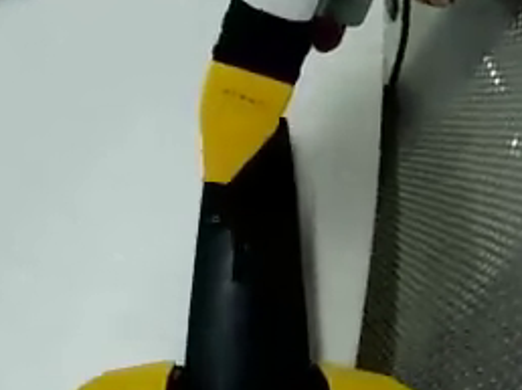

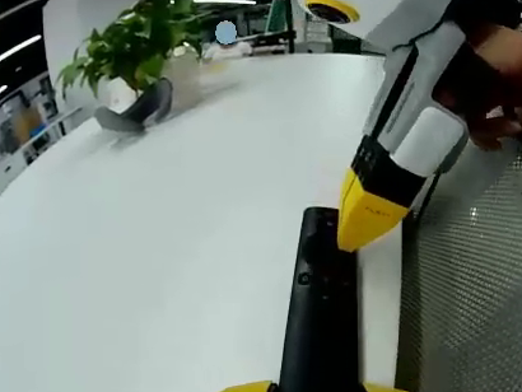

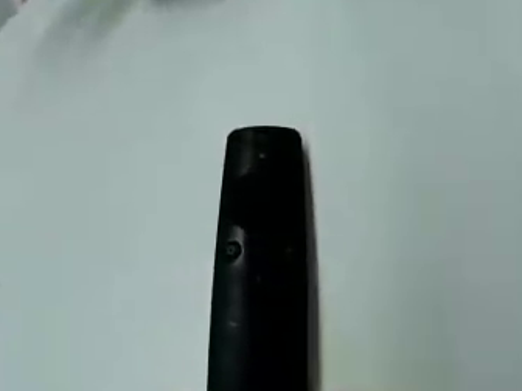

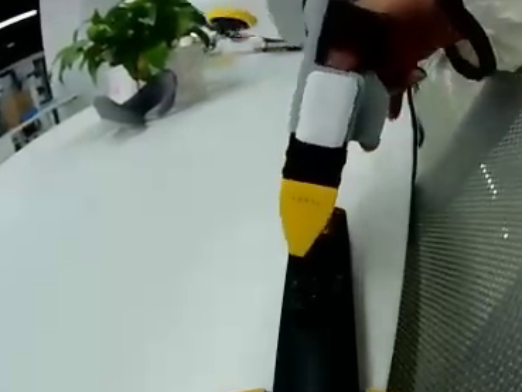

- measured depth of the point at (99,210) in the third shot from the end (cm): 28.6
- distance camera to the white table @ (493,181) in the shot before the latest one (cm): 13.9
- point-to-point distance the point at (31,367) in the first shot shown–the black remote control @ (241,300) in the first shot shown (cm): 8.0
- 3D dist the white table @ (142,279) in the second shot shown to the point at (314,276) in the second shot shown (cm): 13.2
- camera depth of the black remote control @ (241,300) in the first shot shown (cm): 12.8
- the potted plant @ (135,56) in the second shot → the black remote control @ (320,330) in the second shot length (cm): 60.2
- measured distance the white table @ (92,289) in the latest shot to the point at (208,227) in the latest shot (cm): 10.5
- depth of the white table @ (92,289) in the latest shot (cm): 19.2
